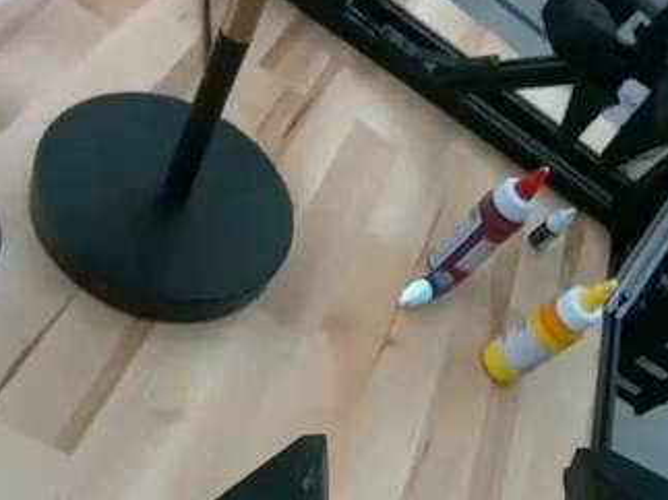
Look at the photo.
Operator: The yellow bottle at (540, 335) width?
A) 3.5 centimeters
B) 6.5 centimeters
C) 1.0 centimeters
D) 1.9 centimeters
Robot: A
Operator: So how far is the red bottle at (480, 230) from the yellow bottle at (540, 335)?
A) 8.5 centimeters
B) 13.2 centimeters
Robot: A
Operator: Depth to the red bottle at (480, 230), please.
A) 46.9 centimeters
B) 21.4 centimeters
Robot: A
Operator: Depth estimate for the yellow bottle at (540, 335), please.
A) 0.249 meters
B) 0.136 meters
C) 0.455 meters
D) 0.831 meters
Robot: C
